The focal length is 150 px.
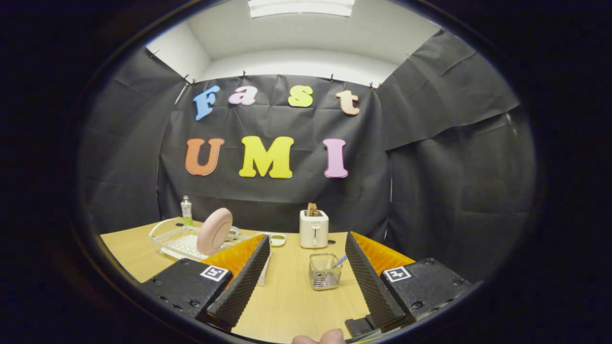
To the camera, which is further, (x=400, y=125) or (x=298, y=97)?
(x=298, y=97)

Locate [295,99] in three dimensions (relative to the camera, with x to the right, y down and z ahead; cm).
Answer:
(-11.6, -68.9, 106.2)

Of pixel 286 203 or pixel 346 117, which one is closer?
pixel 286 203

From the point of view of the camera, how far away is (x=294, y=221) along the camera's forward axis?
94.9 cm

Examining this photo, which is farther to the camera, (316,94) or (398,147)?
(316,94)

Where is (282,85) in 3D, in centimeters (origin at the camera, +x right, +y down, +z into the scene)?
(-23.5, -86.7, 105.4)

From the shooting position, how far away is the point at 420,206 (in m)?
0.721

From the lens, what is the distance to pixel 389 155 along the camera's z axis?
108.1 cm

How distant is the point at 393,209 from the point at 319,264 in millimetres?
837

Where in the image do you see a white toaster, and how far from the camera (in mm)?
(314, 228), 614 mm

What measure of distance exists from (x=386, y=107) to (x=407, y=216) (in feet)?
3.210

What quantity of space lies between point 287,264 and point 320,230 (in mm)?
237

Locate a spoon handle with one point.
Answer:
(341, 260)

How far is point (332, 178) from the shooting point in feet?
3.403

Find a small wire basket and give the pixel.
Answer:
(325, 271)

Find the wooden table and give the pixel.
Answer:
(291, 296)

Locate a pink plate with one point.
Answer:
(214,231)

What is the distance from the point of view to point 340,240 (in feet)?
2.349

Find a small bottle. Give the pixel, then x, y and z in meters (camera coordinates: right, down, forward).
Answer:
[185, 210], at (-0.646, 0.208, 0.577)

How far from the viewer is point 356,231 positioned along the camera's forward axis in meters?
1.014

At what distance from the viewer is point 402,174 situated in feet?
3.003

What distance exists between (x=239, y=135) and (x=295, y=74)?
836 mm

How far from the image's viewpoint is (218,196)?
87.7 cm
